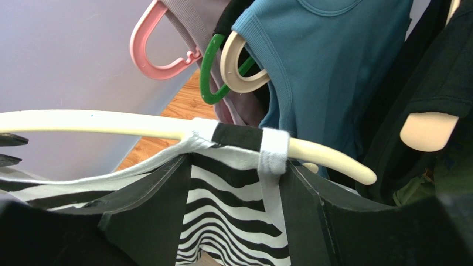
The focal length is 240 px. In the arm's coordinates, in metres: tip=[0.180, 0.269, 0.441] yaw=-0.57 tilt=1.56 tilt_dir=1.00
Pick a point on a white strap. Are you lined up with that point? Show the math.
White strap: pixel (274, 146)
Where the gripper would land if lowered straight down: (232, 159)
Error right in the picture ≈ 0.028 m
Error up in the picture ≈ -0.010 m, ignoring height (the point only appears above the landing spot because of the viewpoint)
Picture right, in the arm's axes = (cos(yaw), sin(yaw)) = (cos(-0.57), sin(-0.57)) = (0.842, -0.540)
Picture up, in the arm's axes = (-sin(yaw), cos(yaw)) = (0.540, 0.842)
Move = error right × picture right + error up × picture up = 0.028 × (0.842, -0.540) + (-0.010) × (0.540, 0.842) = (0.018, -0.024) m
New position = tip + move = (0.180, 0.269) + (0.018, -0.024) = (0.198, 0.245) m
Length of the move = √(0.018² + (-0.024)²) = 0.030 m
Lined up (within 0.02 m)? 0.030 ≥ 0.02, so no
